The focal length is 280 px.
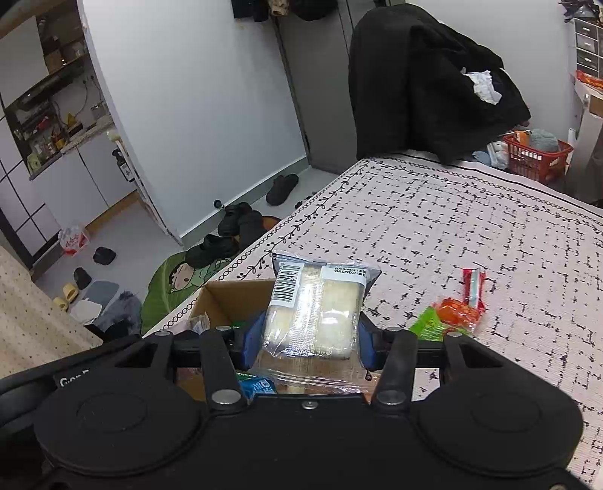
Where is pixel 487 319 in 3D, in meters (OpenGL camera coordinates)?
(0.210, -0.084, -0.278)

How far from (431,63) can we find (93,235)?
2.419m

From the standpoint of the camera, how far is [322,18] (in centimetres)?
93.9

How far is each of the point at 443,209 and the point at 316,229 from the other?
22.1 cm

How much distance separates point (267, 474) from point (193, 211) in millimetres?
1397

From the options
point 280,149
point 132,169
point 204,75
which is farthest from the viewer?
point 280,149

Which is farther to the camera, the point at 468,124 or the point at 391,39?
the point at 468,124

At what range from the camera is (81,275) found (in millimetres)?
1300

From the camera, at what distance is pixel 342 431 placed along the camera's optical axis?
0.047 m

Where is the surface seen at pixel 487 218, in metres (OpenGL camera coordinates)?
(0.287, 0.049, -0.389)

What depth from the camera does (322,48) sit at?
1.060 metres

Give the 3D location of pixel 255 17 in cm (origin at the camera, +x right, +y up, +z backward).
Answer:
(-25.5, 107.2, -95.6)

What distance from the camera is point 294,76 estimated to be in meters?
1.307

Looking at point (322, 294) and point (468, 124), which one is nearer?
point (322, 294)

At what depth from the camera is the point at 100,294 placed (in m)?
1.201

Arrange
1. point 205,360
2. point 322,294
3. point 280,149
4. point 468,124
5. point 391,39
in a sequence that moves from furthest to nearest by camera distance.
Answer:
point 280,149
point 468,124
point 391,39
point 322,294
point 205,360

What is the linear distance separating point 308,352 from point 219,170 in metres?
1.336

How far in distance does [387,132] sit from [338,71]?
2.575 ft

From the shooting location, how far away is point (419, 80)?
45.7 centimetres

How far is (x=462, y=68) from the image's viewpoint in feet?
1.654

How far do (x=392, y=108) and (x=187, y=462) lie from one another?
1.972 feet

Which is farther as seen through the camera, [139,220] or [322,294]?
[139,220]

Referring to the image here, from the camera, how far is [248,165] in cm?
140.4
